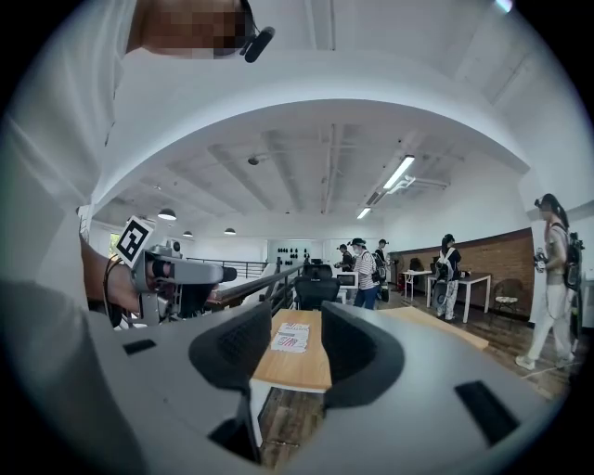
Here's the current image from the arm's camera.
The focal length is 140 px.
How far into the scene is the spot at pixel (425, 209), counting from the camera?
3.16 m, roughly.
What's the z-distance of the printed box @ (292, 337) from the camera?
Approximately 0.71 m.
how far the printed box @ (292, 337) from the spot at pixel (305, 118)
About 1.42 m, straight-line.
